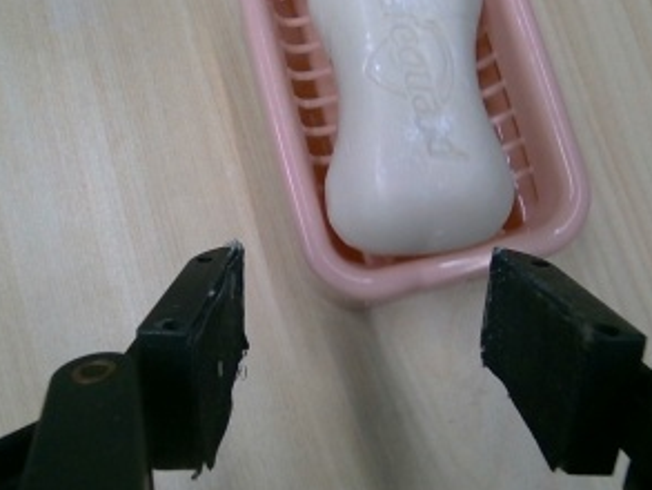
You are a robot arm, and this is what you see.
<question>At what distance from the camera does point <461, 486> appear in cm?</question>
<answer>Roughly 15.6 cm.</answer>
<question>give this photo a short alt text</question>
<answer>black gripper near a white soap bar in a pink dish</answer>
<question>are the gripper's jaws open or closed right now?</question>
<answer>open, with nothing between the tips</answer>
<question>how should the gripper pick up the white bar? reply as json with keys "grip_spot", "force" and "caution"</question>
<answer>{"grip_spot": "the narrower middle, across both sides", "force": "gentle but steady", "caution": "it may be slippery, so lift slowly"}</answer>
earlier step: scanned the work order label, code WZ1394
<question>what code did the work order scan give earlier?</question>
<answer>WZ1394</answer>
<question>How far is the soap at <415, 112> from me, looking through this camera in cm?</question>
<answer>Roughly 12.3 cm.</answer>
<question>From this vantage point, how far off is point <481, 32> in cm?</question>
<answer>Roughly 15.8 cm.</answer>
